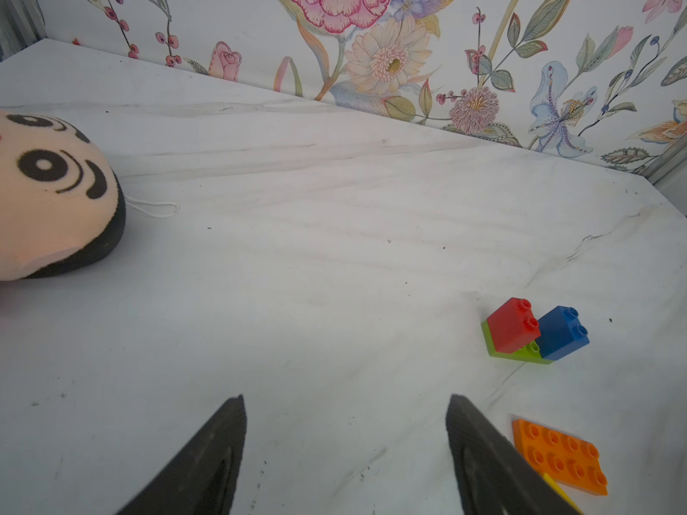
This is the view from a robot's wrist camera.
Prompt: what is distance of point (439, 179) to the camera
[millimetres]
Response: That's 422 mm.

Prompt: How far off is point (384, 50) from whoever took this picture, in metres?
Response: The camera is 0.461 m from point (384, 50).

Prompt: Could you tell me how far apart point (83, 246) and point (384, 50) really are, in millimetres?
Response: Looks like 474 mm.

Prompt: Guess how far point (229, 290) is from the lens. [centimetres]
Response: Somewhere near 24.8 cm.

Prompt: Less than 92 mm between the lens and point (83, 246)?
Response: no

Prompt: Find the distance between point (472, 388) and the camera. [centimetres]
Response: 24.3 cm from the camera.

